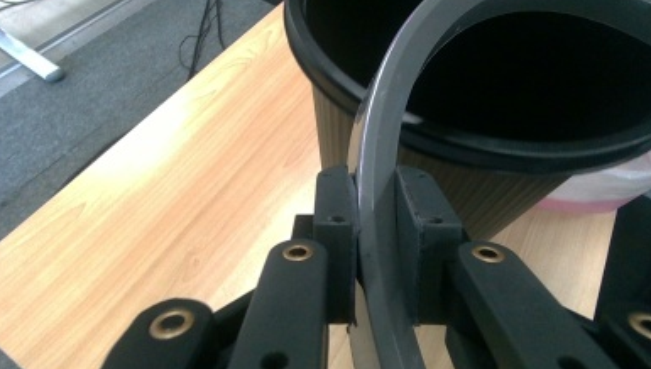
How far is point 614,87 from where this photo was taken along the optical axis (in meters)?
0.232

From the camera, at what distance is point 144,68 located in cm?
145.1

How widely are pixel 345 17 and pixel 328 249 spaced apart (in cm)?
27.1

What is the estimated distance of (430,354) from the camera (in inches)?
14.24

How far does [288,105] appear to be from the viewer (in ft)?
1.744

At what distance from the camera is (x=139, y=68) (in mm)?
1451

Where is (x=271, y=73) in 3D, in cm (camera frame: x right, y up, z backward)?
(-8.3, 17.0, -56.5)

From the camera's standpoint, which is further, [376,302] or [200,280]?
[200,280]

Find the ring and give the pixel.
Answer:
[377, 148]

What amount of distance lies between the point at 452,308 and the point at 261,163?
0.424m

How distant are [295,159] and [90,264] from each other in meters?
0.261

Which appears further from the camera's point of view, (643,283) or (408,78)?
(643,283)

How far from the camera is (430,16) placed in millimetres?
117

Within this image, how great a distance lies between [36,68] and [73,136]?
1.206ft

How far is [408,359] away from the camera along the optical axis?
80mm

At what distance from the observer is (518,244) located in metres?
0.421

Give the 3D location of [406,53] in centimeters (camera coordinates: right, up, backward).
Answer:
(2.5, 4.0, -11.0)

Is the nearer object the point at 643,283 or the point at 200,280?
the point at 200,280
